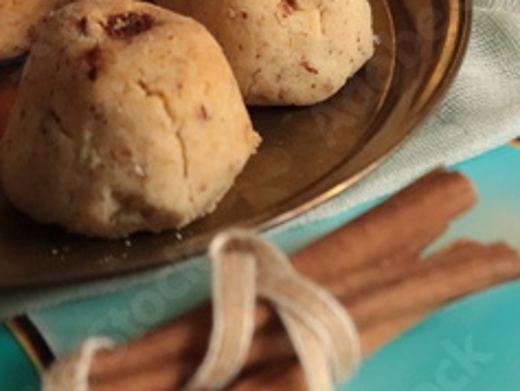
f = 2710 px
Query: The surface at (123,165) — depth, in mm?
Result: around 511 mm
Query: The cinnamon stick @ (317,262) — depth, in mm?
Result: around 501 mm
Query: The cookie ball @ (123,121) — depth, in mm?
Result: around 511 mm
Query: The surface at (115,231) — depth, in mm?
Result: around 515 mm
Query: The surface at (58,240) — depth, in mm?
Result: around 518 mm
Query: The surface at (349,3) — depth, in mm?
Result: around 555 mm
